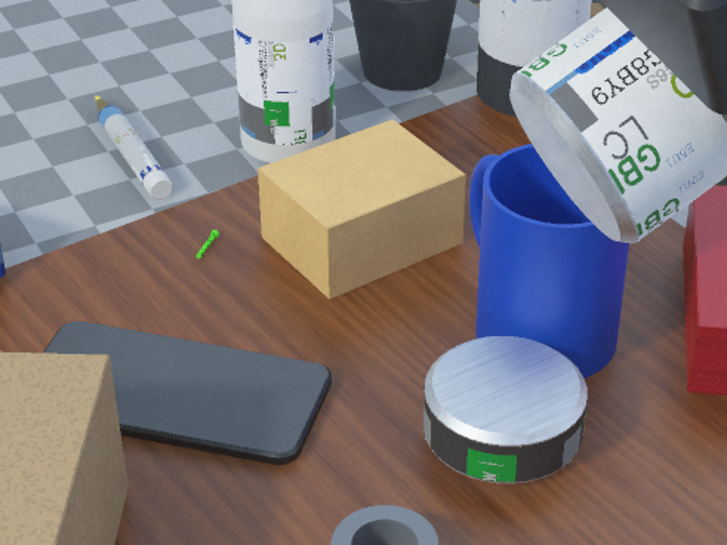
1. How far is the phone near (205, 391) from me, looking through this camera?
about 83.8 cm
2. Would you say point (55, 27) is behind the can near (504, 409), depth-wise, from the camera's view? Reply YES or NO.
YES
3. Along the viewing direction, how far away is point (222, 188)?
about 100.7 cm
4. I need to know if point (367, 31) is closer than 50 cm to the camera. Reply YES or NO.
NO
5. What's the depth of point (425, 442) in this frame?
about 81.7 cm
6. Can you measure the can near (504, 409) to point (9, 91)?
about 49.6 cm
